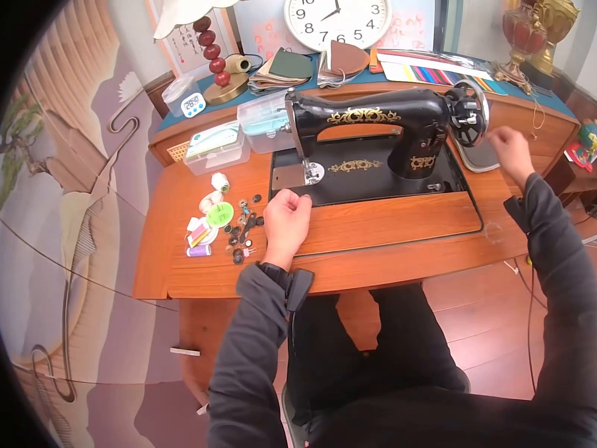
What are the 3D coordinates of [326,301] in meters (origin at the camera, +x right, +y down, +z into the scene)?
(0.068, 0.201, 0.573)

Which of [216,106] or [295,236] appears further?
[216,106]

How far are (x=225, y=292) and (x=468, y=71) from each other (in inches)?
34.08

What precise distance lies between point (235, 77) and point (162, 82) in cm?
48.8

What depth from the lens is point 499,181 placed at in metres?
0.375

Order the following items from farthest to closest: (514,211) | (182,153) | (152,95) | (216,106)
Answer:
(152,95) → (182,153) → (216,106) → (514,211)

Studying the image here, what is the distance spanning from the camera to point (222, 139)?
0.506 meters

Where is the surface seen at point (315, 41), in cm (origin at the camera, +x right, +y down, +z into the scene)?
(2.3, -57.4, 55.8)

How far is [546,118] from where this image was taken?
0.439 m

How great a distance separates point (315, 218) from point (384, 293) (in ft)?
1.053

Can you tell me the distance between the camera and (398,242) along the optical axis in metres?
0.374

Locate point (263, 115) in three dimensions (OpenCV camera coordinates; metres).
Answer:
(-0.083, -0.233, 0.458)

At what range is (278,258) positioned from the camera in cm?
36.0

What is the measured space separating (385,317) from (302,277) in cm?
33.1

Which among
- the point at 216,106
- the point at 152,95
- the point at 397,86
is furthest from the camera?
the point at 152,95

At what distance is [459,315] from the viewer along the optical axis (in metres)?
0.847

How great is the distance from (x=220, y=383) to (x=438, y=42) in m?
1.052

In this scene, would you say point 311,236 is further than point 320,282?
Yes

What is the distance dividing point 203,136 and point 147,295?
1.352ft

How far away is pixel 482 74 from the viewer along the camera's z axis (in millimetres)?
429

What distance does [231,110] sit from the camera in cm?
55.3

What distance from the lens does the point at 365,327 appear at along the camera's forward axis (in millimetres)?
957

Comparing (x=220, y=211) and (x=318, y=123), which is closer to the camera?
(x=318, y=123)
